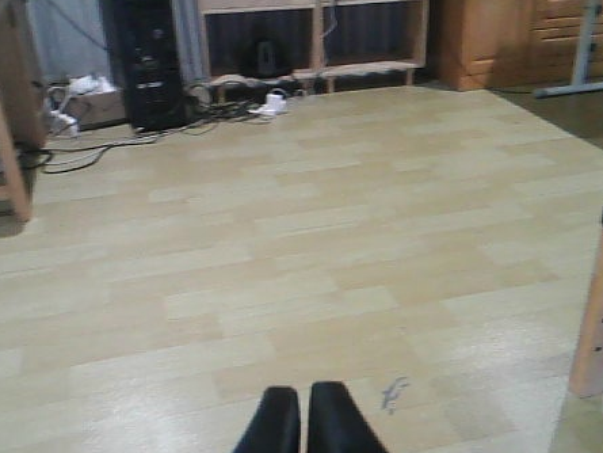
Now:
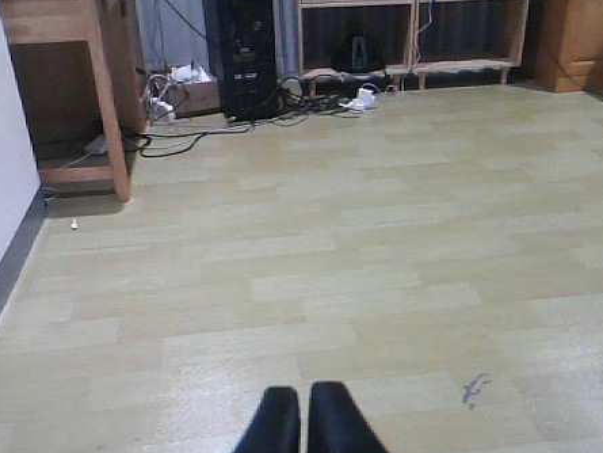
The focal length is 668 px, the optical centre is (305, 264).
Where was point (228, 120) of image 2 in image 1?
[135, 130]
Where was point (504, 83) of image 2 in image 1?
[410, 84]
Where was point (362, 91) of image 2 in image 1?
[271, 96]
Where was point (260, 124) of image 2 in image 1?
[168, 133]
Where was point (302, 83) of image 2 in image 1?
[211, 90]
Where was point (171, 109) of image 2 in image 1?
[73, 121]
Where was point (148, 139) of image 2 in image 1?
[49, 154]
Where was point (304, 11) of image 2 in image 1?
[206, 17]
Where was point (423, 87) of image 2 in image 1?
[332, 90]
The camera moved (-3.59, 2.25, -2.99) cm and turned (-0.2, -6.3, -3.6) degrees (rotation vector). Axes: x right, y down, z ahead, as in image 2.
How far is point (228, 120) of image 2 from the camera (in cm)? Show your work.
Same point in image 1: (135, 130)
Lens distortion: small
With the camera's turn undone = (135, 130) rotated by (0.2, 6.3, 3.6) degrees = (220, 122)
Parallax in x = 220 - 228 = -8 px, too small to triangulate
Depth: about 322.7 cm
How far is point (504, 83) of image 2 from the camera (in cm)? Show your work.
Same point in image 1: (410, 84)
Lens distortion: small
With the camera's turn undone = (410, 84) rotated by (0.2, 6.3, 3.6) degrees = (499, 86)
Parallax in x = 499 - 504 = -5 px, too small to triangulate
Depth: about 364.4 cm
